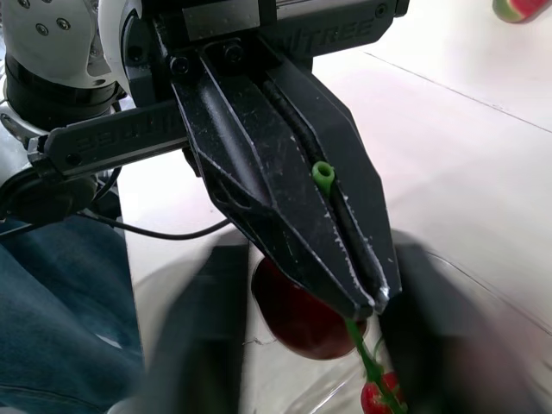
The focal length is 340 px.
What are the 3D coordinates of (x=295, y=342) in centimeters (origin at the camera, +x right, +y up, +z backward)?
(0.4, -3.2, -8.0)

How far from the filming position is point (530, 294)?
20.5 cm

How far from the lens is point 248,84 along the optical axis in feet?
0.257

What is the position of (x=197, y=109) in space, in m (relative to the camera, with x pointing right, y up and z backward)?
(-0.019, 0.023, -0.079)

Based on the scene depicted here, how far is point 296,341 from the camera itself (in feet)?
0.261

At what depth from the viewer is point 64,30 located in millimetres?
152

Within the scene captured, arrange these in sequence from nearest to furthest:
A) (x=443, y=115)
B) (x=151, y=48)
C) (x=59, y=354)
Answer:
(x=151, y=48) < (x=443, y=115) < (x=59, y=354)

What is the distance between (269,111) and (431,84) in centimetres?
35.5

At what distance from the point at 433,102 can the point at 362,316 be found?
0.344 meters

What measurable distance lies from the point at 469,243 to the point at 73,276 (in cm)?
75.7

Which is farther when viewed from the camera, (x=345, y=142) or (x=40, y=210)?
(x=40, y=210)

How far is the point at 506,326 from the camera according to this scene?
199 millimetres

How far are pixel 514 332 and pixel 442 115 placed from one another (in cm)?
21.3

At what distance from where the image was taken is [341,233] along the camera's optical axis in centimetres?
6.3

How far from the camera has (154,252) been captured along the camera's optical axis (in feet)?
1.140

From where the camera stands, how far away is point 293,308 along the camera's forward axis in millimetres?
77

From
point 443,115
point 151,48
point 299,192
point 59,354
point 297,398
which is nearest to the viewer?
point 299,192

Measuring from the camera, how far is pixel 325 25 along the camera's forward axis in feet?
0.330

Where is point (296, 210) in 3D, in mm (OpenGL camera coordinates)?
(3, -1, -62)

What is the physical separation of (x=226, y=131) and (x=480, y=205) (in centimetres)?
24.5

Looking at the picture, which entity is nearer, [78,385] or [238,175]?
[238,175]

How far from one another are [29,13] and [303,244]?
16.9 centimetres

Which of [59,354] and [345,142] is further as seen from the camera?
[59,354]
